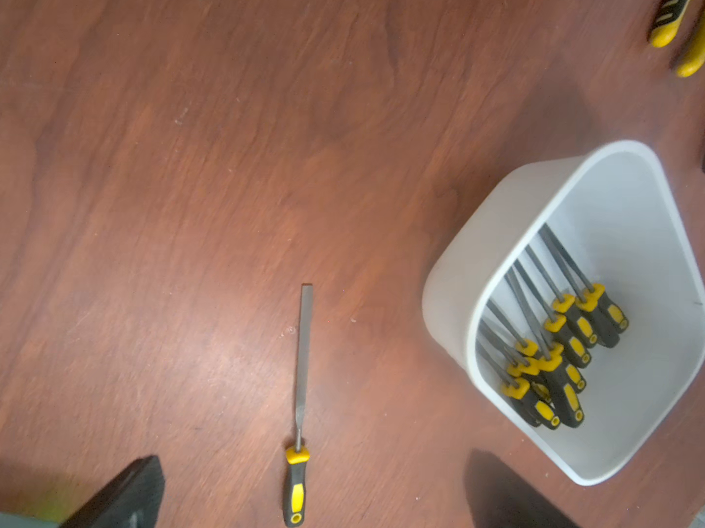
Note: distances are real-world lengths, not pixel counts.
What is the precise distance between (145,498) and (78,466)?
0.548 ft

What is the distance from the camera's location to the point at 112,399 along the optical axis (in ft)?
0.585

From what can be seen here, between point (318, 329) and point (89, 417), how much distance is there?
147 mm

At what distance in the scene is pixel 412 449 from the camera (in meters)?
0.290

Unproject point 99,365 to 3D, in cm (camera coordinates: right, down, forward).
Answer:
(-14.5, 5.4, 17.2)

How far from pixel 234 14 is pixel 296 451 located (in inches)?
10.05

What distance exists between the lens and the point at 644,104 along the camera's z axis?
0.304 m

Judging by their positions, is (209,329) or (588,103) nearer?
(209,329)

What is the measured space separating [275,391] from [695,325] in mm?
344

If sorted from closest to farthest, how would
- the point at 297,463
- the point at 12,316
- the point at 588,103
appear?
the point at 12,316
the point at 297,463
the point at 588,103

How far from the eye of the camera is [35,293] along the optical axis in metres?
0.153

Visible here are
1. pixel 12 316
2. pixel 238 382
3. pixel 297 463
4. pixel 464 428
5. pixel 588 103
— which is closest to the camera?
pixel 12 316

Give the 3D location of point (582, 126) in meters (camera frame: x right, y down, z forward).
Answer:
(0.176, -0.099, 0.282)

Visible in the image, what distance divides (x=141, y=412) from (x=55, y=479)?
0.200 feet

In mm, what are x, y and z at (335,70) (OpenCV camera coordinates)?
(-11, -103, 194)

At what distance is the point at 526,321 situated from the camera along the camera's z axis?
1.001 ft

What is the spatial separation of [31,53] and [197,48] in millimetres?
71

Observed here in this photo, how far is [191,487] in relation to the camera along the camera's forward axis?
0.212 metres

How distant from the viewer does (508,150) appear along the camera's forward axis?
258 mm

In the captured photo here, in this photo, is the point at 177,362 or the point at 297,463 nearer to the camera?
the point at 177,362

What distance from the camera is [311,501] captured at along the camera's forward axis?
0.257m

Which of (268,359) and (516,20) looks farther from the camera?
(516,20)

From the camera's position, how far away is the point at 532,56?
9.76 inches
